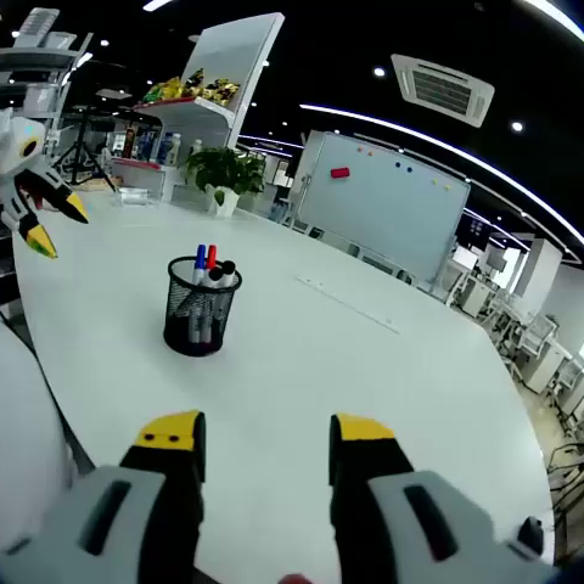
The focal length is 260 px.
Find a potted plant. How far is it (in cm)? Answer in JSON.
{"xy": [226, 173], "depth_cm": 93.8}
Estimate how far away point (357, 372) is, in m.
0.362
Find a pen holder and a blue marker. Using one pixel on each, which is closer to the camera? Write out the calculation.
Pen holder: at (197, 309), depth ≈ 26.8 cm
Blue marker: at (200, 267), depth ≈ 30.8 cm
Depths: 26.8 < 30.8
Answer: pen holder
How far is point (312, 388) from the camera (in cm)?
30.8
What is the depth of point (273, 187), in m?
5.592
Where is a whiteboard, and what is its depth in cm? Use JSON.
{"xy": [397, 206], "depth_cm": 119.8}
